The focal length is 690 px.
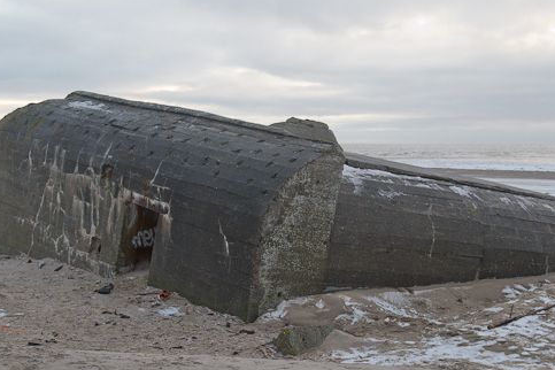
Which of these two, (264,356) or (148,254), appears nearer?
(264,356)

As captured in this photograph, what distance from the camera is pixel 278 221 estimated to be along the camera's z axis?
6.13 metres

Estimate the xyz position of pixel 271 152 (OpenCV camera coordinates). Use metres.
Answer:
(-0.06, -0.32, 6.74)

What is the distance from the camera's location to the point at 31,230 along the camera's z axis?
8595 millimetres

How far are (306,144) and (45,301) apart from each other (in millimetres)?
3035

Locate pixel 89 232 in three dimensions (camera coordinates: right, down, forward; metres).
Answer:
(-2.11, 0.54, 7.80)

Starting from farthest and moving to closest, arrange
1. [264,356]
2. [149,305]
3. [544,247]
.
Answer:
[544,247] > [149,305] > [264,356]

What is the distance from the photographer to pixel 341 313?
20.4ft

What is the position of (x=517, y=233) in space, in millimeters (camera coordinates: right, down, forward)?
(2764, 561, 7823)

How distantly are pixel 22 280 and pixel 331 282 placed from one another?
3.51 m

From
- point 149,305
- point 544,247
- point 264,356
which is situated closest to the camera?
point 264,356

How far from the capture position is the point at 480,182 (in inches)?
357

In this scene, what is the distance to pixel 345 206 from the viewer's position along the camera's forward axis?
21.8 ft

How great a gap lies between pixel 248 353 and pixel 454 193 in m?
3.39

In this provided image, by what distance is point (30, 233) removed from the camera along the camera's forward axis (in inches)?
338

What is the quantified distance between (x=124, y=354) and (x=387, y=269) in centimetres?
292

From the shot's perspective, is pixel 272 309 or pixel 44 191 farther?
pixel 44 191

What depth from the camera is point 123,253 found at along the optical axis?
748 cm

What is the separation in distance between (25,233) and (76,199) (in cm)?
115

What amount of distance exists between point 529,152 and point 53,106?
7638 centimetres

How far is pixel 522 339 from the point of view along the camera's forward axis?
5.61 meters

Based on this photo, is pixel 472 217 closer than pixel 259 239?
No

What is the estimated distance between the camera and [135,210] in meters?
7.47
